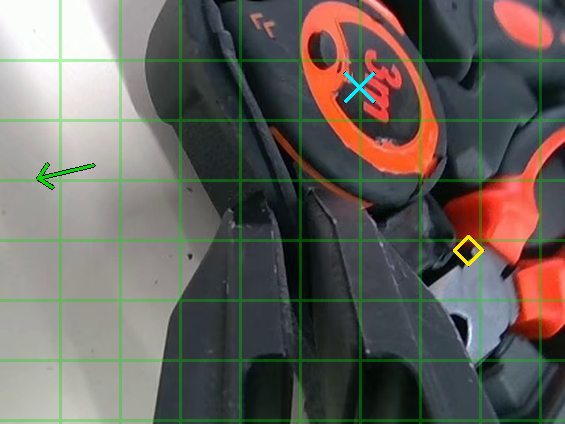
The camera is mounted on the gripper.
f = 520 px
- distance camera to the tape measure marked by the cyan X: 11.1 centimetres
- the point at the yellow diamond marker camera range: 12.2 centimetres
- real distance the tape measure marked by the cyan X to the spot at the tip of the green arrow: 6.9 centimetres
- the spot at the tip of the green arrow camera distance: 9.9 centimetres
